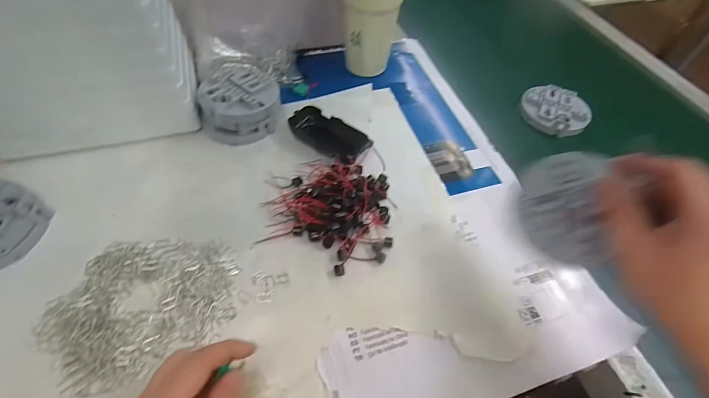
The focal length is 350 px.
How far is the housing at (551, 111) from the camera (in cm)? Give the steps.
Edges: (520, 111), (591, 111)
Actual span ≈ 11.3 cm
Apparent span = 591 - 520 = 71 px
Distance = focal length × actual span / apparent span = 350 × 11.3 / 71 = 55.7 cm
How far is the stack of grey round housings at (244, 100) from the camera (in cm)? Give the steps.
Edges: (197, 102), (280, 102)
Actual span ≈ 11.4 cm
Apparent span = 280 - 197 = 83 px
Distance = focal length × actual span / apparent span = 350 × 11.4 / 83 = 48.1 cm
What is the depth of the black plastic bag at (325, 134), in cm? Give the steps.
Edges: (293, 112), (362, 153)
Actual span ≈ 10.9 cm
Apparent span = √((362 - 293)² + (153 - 112)²) = 80 px
Distance = focal length × actual span / apparent span = 350 × 10.9 / 80 = 47.7 cm
